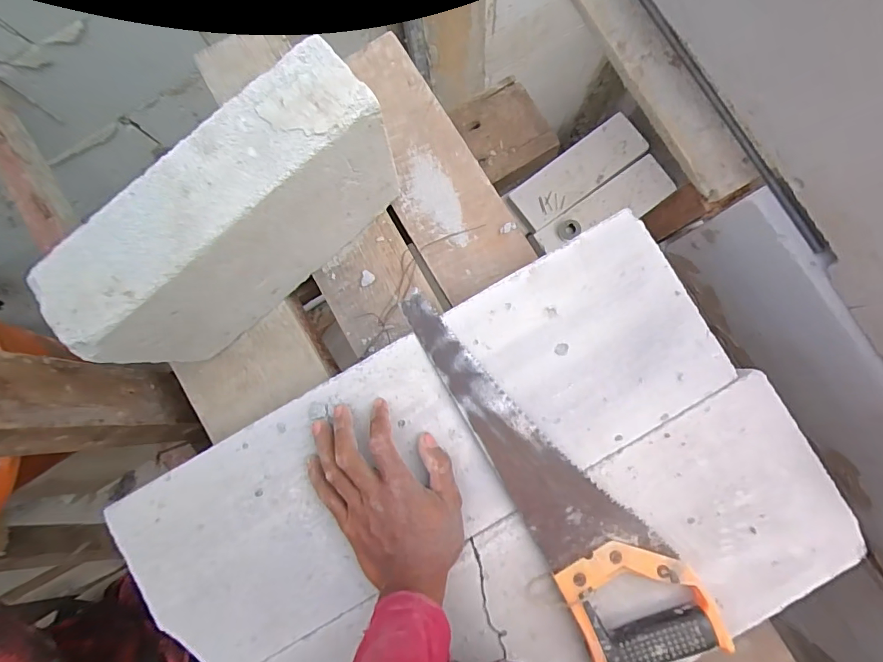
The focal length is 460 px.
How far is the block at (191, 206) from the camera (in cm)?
43.3
